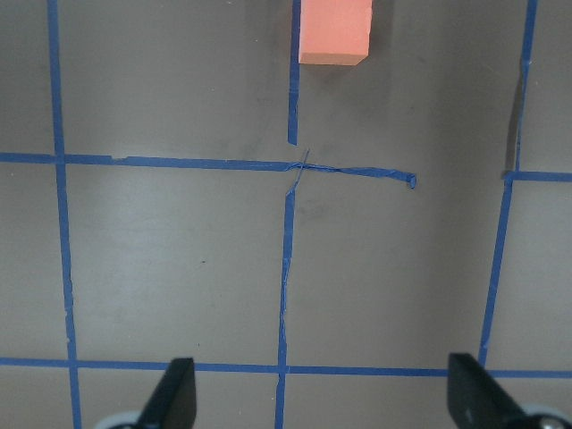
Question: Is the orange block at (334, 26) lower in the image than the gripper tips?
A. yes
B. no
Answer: B

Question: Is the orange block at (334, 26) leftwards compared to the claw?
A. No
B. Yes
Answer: A

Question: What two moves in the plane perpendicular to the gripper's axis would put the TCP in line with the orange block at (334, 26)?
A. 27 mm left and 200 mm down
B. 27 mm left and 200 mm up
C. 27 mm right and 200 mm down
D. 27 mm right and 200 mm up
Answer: D

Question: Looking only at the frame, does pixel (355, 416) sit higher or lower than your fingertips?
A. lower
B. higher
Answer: A

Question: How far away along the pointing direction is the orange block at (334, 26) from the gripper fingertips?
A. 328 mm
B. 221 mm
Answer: B

